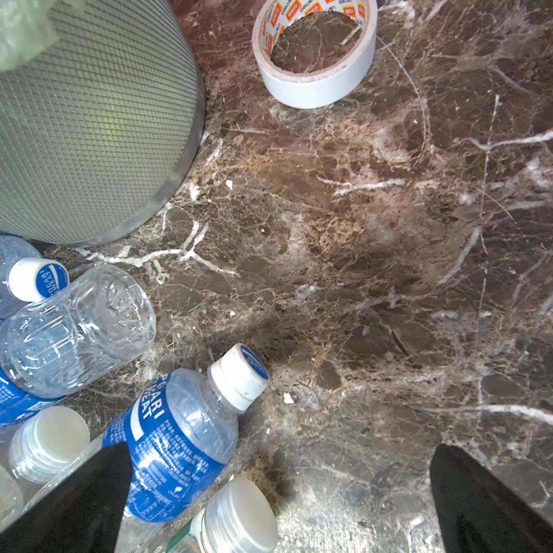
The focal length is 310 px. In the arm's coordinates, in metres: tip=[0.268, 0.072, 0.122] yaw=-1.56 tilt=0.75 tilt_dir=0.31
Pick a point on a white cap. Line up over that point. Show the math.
White cap: pixel (238, 379)
Where the gripper would land: (320, 411)
Offset right in the picture ≈ -0.038 m
Offset up in the picture ≈ 0.020 m
Picture right, in the arm's axes = (cos(yaw), sin(yaw)) = (cos(-1.56), sin(-1.56)) = (0.011, -1.000)
Picture up, in the arm's axes = (-sin(yaw), cos(yaw)) = (1.000, 0.011)
Move = offset right · picture right + offset up · picture up = -0.038 · (0.011, -1.000) + 0.020 · (1.000, 0.011) = (0.020, 0.038) m
Target = tip + move = (0.268, 0.072) + (0.020, 0.038) = (0.288, 0.110) m
Distance to move = √(0.020² + 0.038²) = 0.043 m
Already lined up (within 0.02 m)? 0.043 ≥ 0.02, so no
